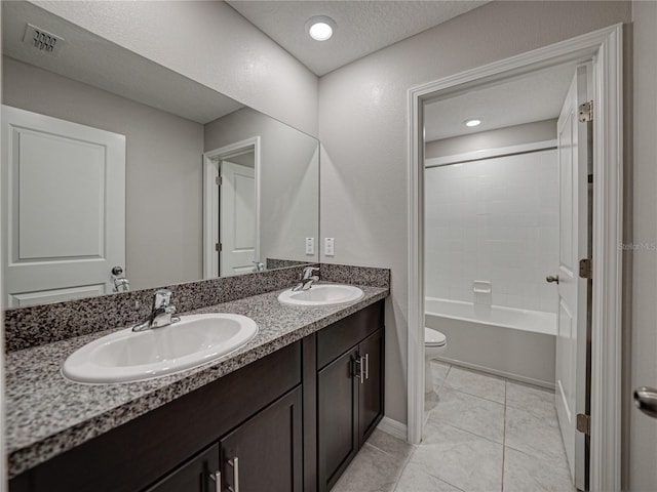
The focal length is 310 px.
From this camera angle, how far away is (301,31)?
1.70m

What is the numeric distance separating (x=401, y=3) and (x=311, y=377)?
1799mm

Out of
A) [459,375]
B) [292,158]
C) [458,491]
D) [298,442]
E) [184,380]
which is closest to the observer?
[184,380]

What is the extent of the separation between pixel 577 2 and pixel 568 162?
714 millimetres

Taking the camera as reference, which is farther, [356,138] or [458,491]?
[356,138]

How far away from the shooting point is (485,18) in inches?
60.1

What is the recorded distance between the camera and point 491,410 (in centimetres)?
203

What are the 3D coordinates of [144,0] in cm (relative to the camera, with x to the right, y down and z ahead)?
(-72, -96, 121)

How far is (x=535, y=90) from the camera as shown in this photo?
7.32 feet

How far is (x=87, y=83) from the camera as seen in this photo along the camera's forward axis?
110 centimetres

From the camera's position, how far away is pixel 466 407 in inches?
81.4

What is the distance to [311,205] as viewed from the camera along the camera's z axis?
6.94ft

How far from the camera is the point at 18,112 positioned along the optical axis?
3.11ft

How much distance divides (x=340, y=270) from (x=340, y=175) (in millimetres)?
621

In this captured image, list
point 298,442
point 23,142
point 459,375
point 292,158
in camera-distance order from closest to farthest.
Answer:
point 23,142, point 298,442, point 292,158, point 459,375

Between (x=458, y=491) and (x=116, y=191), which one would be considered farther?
(x=458, y=491)

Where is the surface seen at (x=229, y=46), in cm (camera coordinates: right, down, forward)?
(-50, -100, 154)

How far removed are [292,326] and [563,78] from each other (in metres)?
2.41

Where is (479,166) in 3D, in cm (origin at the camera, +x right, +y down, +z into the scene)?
(156, -82, 318)

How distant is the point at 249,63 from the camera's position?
5.43 feet

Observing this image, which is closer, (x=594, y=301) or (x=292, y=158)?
(x=594, y=301)

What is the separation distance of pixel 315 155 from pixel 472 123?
168cm

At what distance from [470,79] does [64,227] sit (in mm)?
1859
